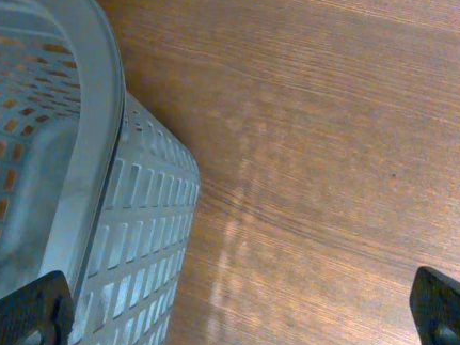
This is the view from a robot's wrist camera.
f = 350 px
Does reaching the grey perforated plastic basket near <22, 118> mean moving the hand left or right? Pretty sure it's left.
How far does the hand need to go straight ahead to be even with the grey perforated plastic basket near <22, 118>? 319 mm from the fingertips.
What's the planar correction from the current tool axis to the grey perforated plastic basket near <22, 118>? The gripper should go 262 mm to the left and 55 mm down.
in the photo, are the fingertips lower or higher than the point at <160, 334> In the photo, the fingertips appear higher than the point at <160, 334>.
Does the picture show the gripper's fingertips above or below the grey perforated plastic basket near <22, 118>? In the picture, the gripper's fingertips are below the grey perforated plastic basket near <22, 118>.
